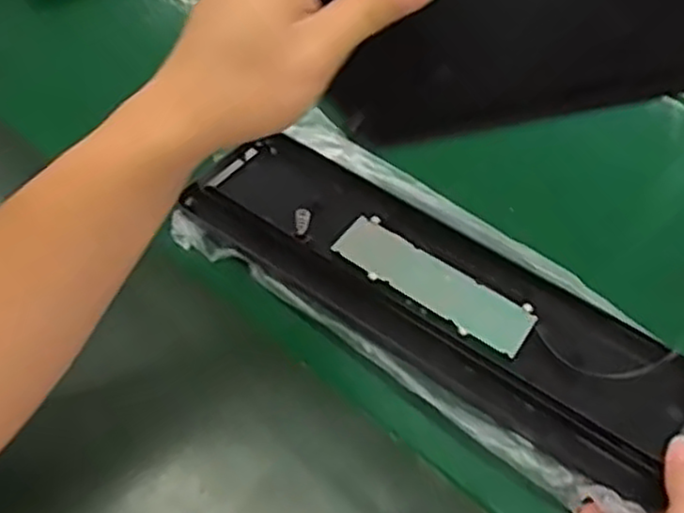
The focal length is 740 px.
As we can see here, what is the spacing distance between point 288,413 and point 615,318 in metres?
0.22

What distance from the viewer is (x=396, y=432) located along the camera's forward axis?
17.88 inches

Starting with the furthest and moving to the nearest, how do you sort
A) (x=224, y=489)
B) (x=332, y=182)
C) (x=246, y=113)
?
1. (x=332, y=182)
2. (x=224, y=489)
3. (x=246, y=113)

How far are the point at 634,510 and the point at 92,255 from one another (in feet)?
1.03

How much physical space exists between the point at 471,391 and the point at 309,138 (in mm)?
231

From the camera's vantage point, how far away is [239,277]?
1.676 feet

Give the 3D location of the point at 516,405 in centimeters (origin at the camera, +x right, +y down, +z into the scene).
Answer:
(10.6, 9.0, 45.6)

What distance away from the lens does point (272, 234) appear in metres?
0.52

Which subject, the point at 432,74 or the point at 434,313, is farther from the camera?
the point at 434,313

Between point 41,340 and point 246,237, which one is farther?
point 246,237

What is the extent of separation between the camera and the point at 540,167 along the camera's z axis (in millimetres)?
577

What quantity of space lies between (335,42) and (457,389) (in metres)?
0.24

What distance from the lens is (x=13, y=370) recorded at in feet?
1.15

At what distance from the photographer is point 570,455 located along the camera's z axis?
1.423 feet

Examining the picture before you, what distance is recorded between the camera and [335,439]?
45.5 centimetres

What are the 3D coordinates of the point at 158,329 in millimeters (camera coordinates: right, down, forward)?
(-120, 46, 491)

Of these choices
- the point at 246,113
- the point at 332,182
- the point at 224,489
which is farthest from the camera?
the point at 332,182

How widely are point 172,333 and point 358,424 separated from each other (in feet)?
0.44

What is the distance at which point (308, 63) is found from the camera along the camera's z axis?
31.4 cm

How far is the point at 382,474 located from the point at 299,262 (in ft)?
0.49

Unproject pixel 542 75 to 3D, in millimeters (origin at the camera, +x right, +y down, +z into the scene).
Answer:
(92, -83, 331)

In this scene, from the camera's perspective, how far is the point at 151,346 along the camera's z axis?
483 mm

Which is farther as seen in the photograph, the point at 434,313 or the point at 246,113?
the point at 434,313
